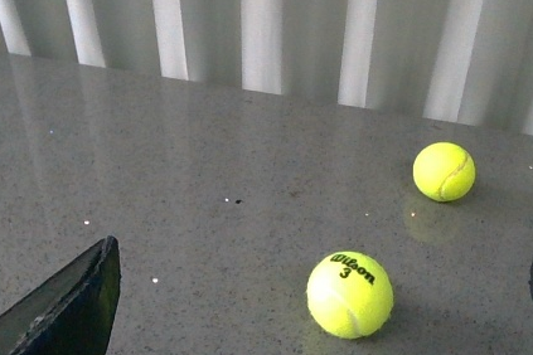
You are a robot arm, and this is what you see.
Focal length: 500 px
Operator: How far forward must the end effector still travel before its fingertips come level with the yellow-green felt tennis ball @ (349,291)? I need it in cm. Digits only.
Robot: 19.7
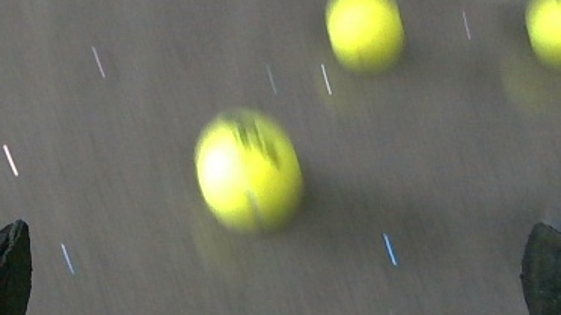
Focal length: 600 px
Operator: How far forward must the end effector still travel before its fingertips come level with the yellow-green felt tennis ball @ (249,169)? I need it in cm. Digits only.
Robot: 23.3
